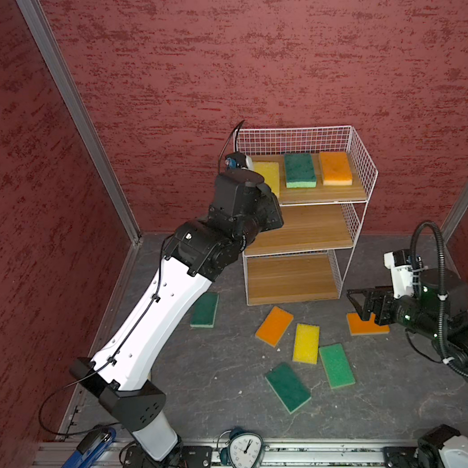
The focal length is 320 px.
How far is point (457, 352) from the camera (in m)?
0.48
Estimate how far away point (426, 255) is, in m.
1.20
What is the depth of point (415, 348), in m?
0.61
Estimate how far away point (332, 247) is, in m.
0.86
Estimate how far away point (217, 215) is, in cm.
47.9
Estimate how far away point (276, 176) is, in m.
0.76
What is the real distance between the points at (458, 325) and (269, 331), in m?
0.56
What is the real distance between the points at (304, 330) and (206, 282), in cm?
56.4
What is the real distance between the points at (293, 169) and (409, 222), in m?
0.64
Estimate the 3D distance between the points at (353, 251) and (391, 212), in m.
0.40
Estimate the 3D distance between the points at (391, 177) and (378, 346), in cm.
54.9
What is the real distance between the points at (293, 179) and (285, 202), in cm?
6.5
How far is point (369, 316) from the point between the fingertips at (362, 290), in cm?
9.0
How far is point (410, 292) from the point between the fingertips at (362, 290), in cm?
10.5
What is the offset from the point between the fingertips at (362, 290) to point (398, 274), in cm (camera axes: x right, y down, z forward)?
4.5, -3.8, -8.8
